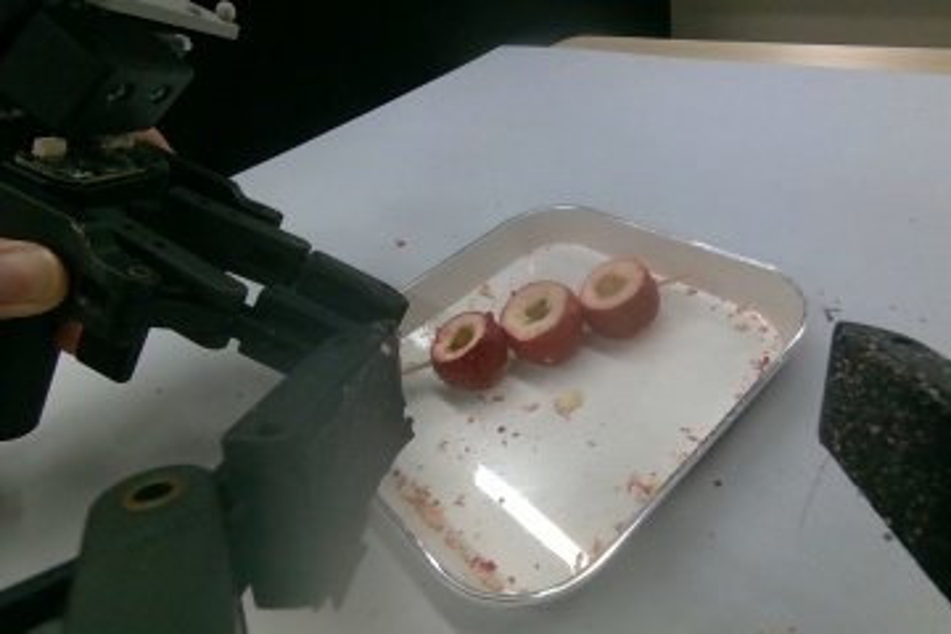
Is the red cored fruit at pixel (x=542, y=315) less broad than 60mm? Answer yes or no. Yes
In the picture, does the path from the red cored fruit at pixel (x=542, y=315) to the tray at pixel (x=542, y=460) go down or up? down
